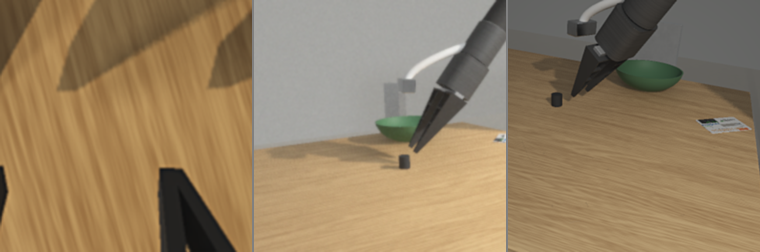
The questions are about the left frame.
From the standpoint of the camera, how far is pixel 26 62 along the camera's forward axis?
0.402ft

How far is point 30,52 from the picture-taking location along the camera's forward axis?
12.3cm

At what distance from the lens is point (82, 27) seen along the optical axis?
123mm

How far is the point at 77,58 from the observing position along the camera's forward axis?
123mm

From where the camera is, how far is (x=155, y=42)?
0.124 meters

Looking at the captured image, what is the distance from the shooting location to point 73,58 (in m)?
0.123

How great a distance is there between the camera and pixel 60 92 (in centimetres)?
12.2

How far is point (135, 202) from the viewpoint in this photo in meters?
0.121
